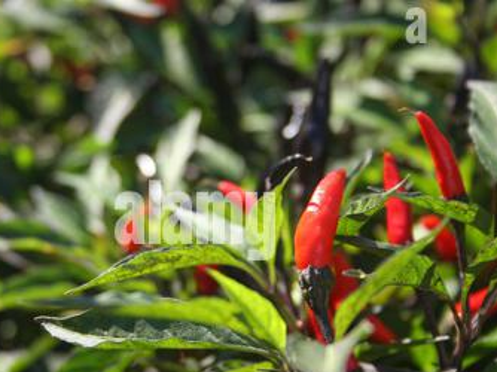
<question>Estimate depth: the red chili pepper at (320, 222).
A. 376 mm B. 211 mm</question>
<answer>A.</answer>
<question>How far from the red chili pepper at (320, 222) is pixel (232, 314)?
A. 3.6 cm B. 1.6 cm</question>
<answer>A.</answer>
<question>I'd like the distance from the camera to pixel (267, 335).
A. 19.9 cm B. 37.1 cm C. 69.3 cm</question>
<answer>B.</answer>
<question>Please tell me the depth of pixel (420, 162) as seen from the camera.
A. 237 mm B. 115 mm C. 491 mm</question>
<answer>C.</answer>
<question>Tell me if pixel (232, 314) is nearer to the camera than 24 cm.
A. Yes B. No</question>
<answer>B.</answer>
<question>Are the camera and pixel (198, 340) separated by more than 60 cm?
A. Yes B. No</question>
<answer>B.</answer>
